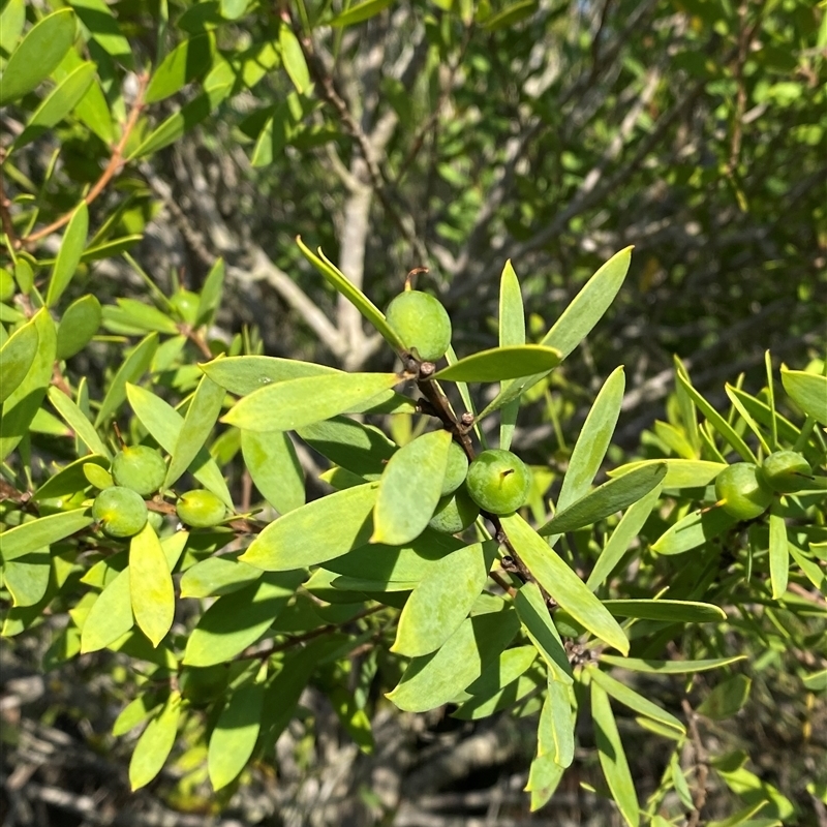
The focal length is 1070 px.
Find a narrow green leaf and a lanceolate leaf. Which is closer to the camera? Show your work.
Narrow green leaf: at (510, 338), depth ≈ 22.4 cm
Lanceolate leaf: at (307, 400), depth ≈ 18.9 cm
Comparison: 18.9 < 22.4
Closer to the camera: lanceolate leaf
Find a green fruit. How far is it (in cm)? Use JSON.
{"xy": [421, 324], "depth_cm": 20.0}
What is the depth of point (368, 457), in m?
0.229
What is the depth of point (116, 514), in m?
0.246
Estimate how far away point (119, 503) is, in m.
0.247
